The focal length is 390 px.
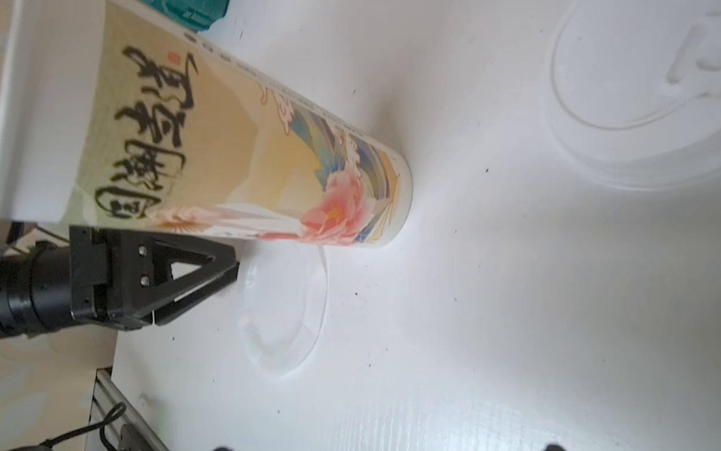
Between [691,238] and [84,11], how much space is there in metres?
0.205

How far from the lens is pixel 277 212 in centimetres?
17.3

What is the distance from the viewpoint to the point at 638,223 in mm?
144

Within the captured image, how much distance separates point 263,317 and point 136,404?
299 mm

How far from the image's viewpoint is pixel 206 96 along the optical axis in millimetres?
144

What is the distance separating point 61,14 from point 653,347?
211 mm

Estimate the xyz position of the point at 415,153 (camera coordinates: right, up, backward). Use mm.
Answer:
(33, 38, -229)

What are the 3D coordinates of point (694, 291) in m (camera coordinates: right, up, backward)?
(0.115, -0.021, -0.129)

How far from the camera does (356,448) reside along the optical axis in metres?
0.224

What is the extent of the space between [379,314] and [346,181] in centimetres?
7.9

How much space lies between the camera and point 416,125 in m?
0.231

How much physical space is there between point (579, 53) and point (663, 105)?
0.136 ft

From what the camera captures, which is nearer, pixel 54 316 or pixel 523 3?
pixel 523 3

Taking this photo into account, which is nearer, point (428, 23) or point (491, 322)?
point (491, 322)

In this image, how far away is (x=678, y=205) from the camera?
0.136m

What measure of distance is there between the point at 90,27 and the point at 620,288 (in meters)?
0.194

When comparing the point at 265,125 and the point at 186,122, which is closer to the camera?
the point at 186,122

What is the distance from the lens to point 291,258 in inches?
11.72

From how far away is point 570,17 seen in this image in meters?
0.176

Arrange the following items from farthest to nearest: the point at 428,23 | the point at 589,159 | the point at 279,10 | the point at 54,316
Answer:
the point at 279,10 > the point at 54,316 > the point at 428,23 > the point at 589,159

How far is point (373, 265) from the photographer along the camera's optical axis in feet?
0.780

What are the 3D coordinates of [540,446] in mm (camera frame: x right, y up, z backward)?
(75, -86, -155)

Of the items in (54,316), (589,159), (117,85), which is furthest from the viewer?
(54,316)
